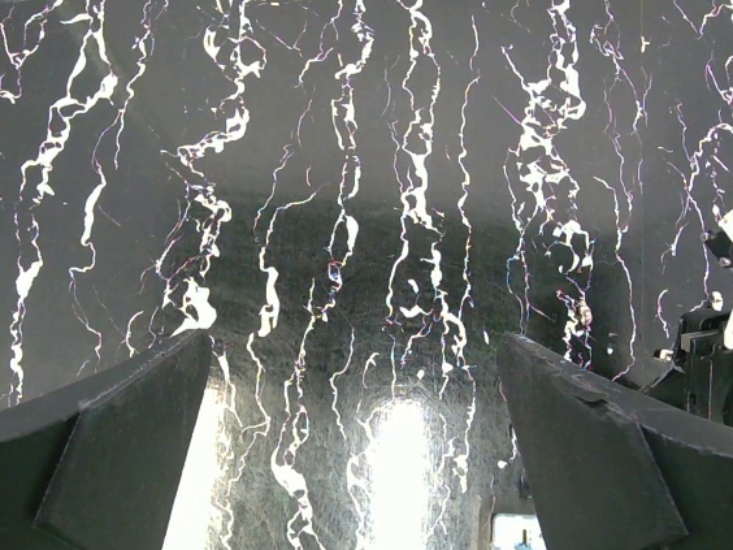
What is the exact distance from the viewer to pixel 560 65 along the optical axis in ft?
1.467

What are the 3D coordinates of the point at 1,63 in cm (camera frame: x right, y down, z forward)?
(-28.6, -16.6, 39.2)

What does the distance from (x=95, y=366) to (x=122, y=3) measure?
0.964ft

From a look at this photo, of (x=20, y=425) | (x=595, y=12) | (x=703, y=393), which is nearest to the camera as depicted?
(x=20, y=425)

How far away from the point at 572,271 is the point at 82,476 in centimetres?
39.5

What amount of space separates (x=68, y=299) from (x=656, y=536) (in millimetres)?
391

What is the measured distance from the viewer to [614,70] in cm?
45.2

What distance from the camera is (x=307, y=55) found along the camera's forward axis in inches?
16.62

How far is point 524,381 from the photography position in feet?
0.429

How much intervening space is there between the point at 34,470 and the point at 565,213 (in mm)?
417

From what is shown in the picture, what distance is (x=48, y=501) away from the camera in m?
0.075

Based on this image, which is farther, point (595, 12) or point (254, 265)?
point (595, 12)

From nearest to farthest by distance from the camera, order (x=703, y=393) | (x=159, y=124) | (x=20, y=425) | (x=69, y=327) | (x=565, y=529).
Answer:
(x=20, y=425), (x=565, y=529), (x=703, y=393), (x=69, y=327), (x=159, y=124)

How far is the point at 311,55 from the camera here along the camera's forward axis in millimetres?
423

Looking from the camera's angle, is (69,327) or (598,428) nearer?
(598,428)

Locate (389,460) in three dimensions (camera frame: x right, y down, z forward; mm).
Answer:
(17, 136, 369)

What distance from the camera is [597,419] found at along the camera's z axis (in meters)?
0.089

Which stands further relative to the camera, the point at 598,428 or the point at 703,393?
the point at 703,393

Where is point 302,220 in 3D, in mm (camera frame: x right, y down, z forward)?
(-50, -42, 395)

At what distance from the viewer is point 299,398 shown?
0.370m

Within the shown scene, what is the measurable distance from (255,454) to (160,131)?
25.7 centimetres

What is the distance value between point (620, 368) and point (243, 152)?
1.130 feet

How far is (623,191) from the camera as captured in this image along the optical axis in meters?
0.431
